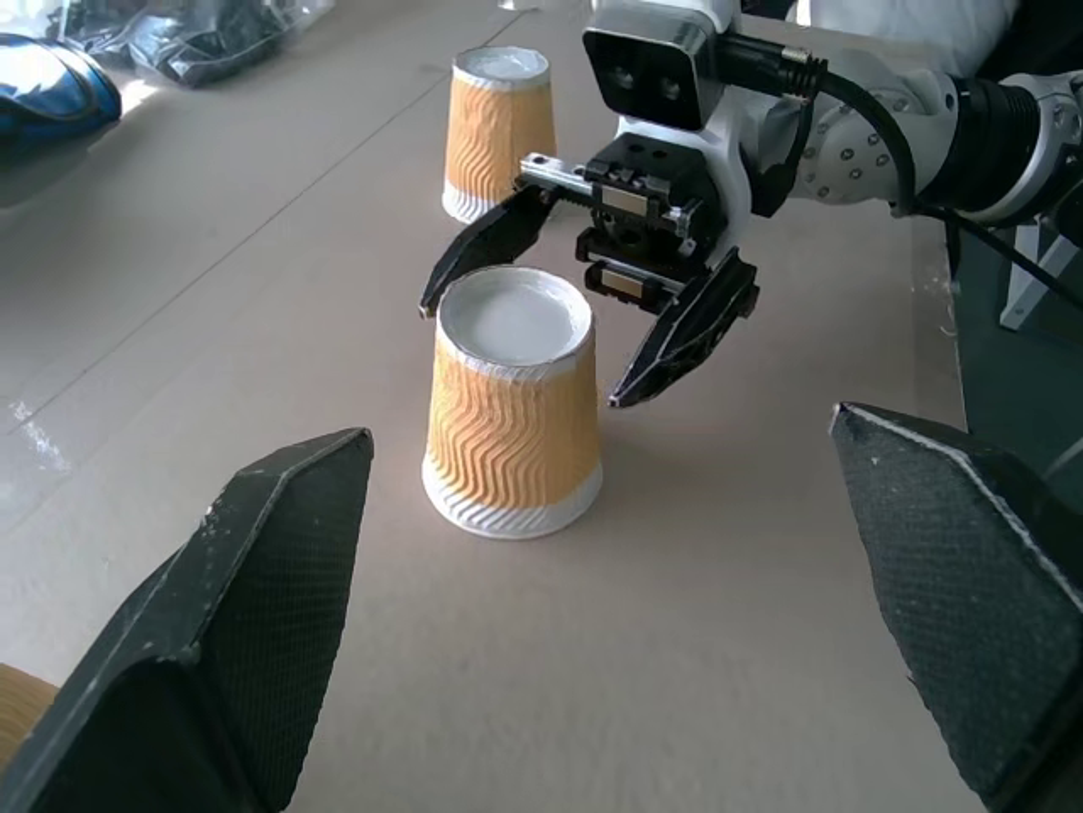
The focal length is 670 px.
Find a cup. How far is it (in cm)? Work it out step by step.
Pixel: (513, 461)
Opposite edges: (512, 266), (512, 537)
Span in pixels = 537 - 266 = 271 px
Actual span ≈ 10.5 cm
Depth = focal length * actual span / span in pixels = 670 * 10.5 / 271 = 26.0 cm
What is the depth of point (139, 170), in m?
0.451
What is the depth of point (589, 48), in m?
0.230
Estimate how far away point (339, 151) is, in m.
0.474
